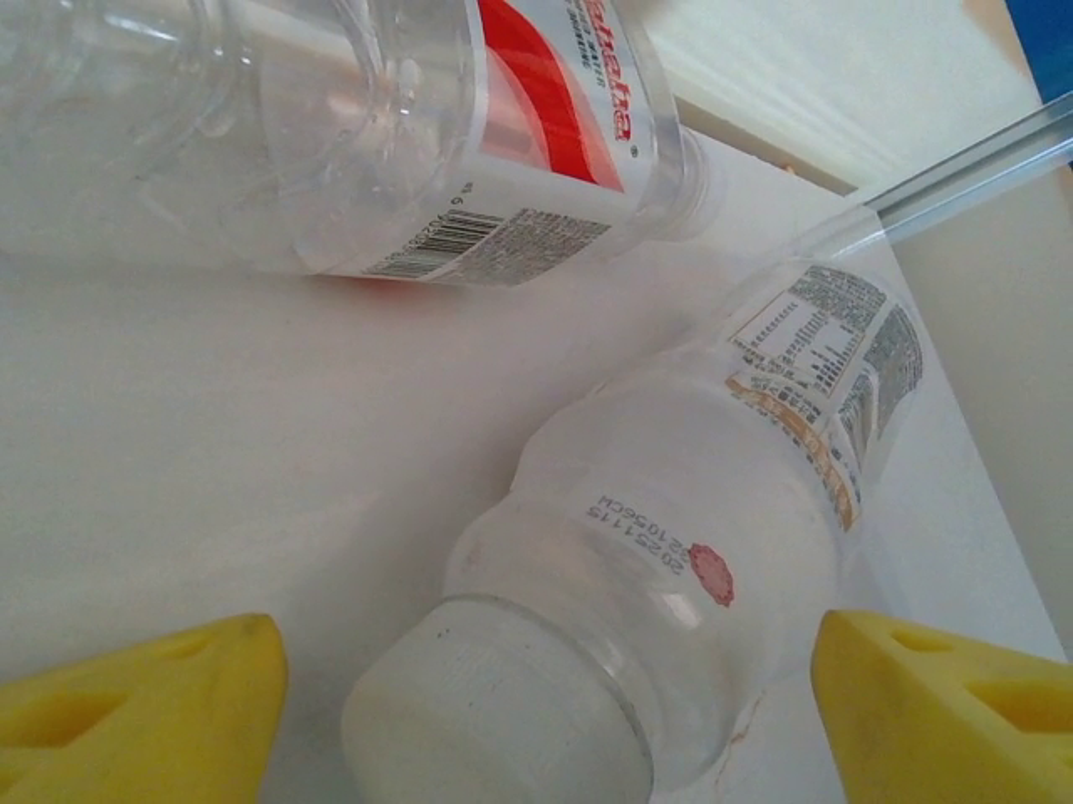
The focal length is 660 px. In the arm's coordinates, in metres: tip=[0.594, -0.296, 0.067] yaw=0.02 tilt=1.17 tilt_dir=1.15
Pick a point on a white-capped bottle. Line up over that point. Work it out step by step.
White-capped bottle: pixel (649, 577)
Spot straight below the gripper: (548, 646)
Offset right in the image ~ 0.004 m
Offset up in the image ~ 0.007 m
Image right, in the arm's axes = (cos(yaw), sin(yaw)) = (cos(0.02), sin(0.02)) = (1.000, 0.020)
Image up, in the arm's axes = (-sin(yaw), cos(yaw)) = (-0.020, 1.000)
Move = offset right * image right + offset up * image up = 0.004 * (1.000, 0.020) + 0.007 * (-0.020, 1.000) = (0.004, 0.007) m
Goal = tip + move = (0.594, -0.296) + (0.004, 0.007) = (0.598, -0.289) m
Length of the move = sqrt(0.004**2 + 0.007**2) = 0.008 m
Lined up before the move (within 0.02 m)? 0.008 < 0.02, so yes
